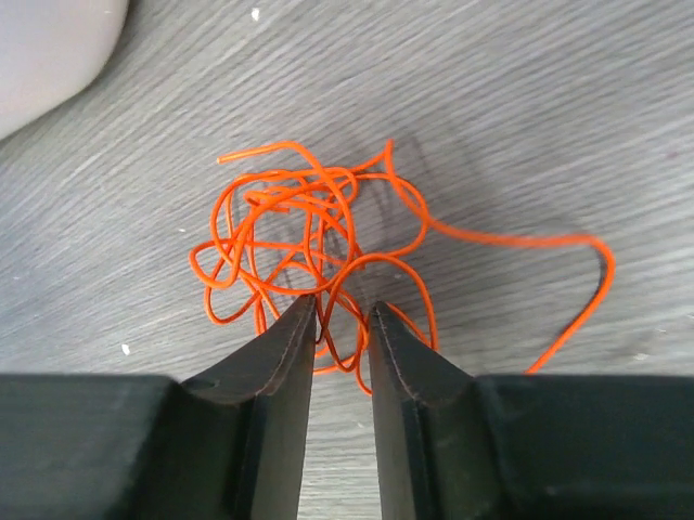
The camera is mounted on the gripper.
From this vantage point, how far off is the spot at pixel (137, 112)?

About 18.1 centimetres

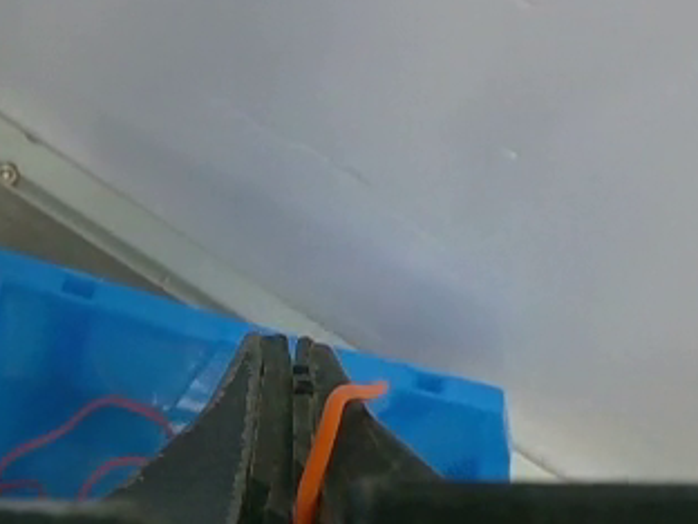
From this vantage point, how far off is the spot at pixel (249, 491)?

About 8.4 centimetres

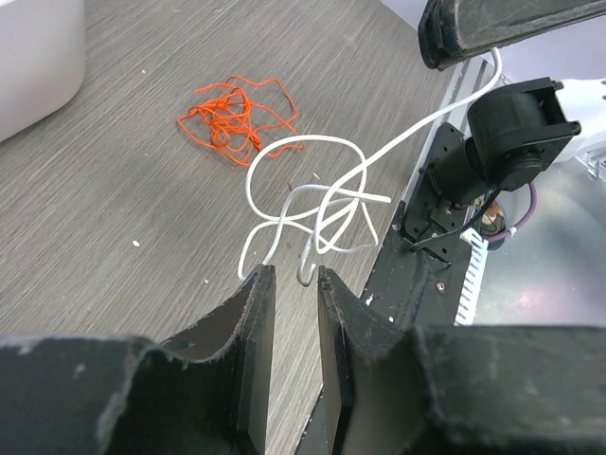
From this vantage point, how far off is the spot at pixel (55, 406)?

About 3.1 centimetres

